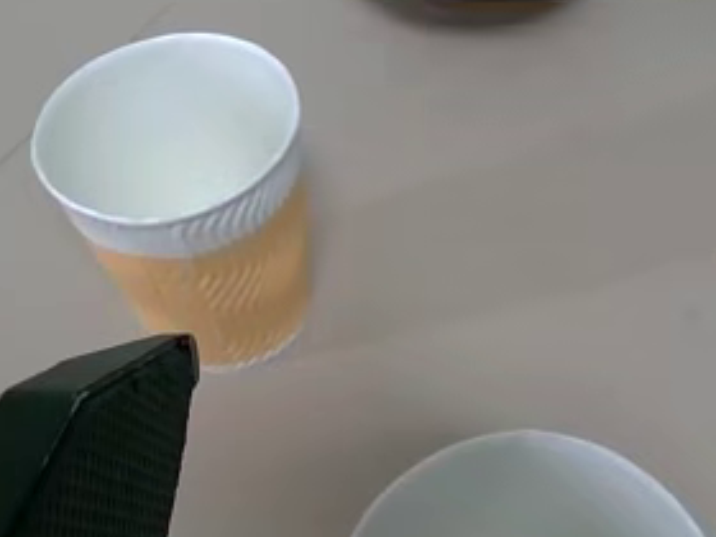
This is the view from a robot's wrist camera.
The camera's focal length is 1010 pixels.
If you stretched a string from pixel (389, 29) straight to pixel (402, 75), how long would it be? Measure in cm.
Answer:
3 cm
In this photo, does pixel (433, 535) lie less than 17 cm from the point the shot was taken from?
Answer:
no
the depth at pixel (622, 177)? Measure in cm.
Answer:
36 cm
